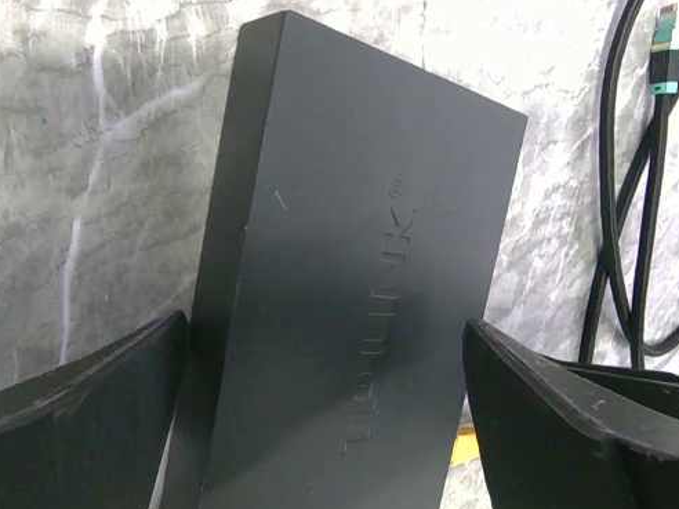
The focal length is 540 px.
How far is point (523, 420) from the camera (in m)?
0.099
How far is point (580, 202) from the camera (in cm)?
26.2
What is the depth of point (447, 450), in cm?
19.5
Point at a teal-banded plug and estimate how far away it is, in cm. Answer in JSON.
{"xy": [670, 44], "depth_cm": 26.3}
